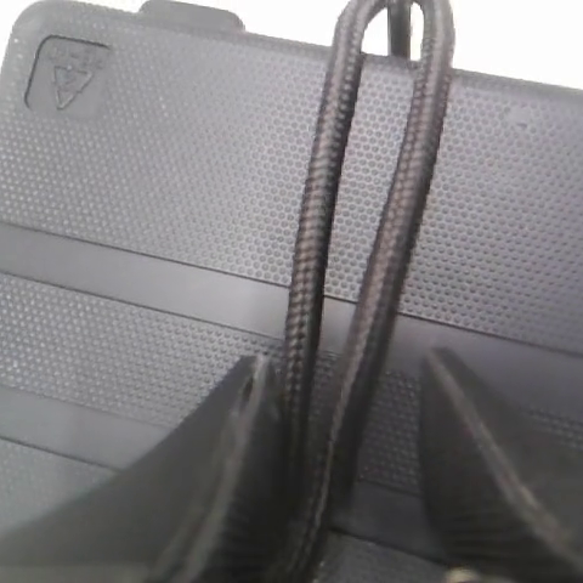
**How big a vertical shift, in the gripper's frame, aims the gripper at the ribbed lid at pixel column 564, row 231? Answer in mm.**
up: 31 millimeters

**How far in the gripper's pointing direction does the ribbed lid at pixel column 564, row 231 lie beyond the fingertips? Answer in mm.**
28 millimeters

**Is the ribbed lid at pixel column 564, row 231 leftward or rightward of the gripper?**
right

